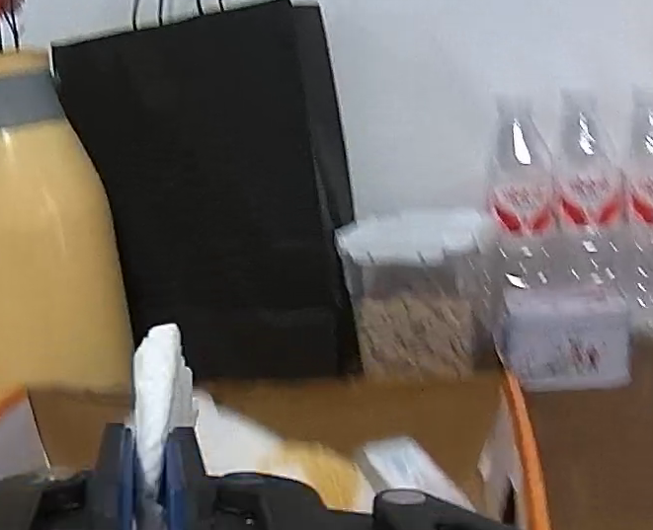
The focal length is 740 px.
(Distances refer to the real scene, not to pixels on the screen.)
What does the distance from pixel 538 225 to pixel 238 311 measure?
10.94 inches

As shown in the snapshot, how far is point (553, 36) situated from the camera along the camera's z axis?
636 mm

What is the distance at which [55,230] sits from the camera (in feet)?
1.78

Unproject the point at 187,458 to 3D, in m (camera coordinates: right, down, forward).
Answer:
(-0.021, 0.030, 0.110)

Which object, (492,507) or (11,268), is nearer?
(492,507)

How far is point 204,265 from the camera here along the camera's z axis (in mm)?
651

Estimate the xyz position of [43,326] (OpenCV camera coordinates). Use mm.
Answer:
(-221, 49, 548)

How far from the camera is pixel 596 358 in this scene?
0.56 metres

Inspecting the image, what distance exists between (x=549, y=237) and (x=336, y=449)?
29.7 centimetres

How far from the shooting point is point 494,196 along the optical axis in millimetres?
651

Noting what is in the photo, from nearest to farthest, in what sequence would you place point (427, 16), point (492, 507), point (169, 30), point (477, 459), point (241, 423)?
point (241, 423) → point (492, 507) → point (477, 459) → point (169, 30) → point (427, 16)

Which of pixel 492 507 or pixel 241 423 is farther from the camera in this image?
pixel 492 507

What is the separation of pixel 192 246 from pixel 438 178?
241 mm

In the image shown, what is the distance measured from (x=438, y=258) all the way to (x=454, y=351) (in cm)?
8.1

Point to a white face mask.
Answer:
(158,387)

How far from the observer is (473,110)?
2.204 ft

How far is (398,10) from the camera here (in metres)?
0.66

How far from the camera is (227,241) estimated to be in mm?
640
